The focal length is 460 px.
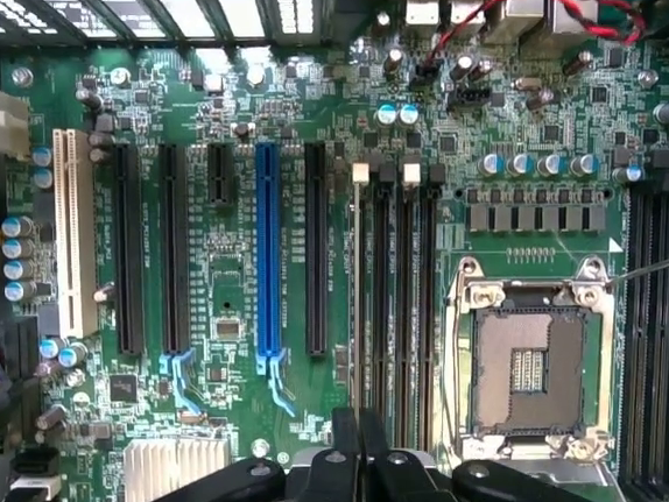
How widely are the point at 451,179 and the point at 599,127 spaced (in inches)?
2.74

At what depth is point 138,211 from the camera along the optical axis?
197mm

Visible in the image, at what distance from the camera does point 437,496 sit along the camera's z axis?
87 millimetres

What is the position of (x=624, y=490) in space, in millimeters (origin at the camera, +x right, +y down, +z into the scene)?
(133, 110, 212)

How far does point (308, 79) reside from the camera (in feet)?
0.652

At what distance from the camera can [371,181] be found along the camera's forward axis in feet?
0.652

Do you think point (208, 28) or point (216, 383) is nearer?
point (208, 28)

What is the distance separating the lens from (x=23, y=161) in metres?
0.193

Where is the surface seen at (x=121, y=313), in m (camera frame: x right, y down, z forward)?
(-0.091, 0.027, 0.192)

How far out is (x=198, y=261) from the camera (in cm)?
20.2

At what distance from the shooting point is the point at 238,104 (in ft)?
0.650

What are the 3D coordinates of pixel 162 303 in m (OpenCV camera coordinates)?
(-0.073, 0.022, 0.193)

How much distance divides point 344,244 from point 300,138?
5.0 cm

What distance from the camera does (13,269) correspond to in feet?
0.619

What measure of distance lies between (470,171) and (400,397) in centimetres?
10.5

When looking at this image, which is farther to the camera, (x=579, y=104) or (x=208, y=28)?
(x=579, y=104)

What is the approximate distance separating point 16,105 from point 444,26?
0.596ft

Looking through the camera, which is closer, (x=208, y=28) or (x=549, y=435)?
(x=208, y=28)

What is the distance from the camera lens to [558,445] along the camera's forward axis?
0.210 m

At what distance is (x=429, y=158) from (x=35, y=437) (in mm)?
210

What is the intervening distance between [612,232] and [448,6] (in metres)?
0.122
